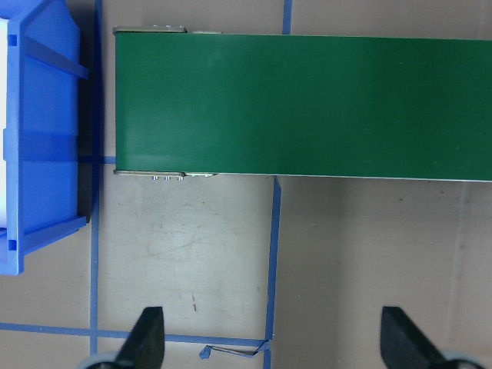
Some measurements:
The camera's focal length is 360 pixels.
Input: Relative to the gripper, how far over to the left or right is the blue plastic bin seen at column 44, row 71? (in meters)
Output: 0.228 left
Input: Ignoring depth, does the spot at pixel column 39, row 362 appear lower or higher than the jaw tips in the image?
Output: lower
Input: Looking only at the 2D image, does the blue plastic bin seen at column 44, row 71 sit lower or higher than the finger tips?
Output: higher
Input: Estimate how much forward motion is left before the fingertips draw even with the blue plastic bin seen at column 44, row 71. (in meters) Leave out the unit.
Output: 0.231
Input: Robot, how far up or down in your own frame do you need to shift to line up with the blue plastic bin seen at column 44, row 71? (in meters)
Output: 0.153 up
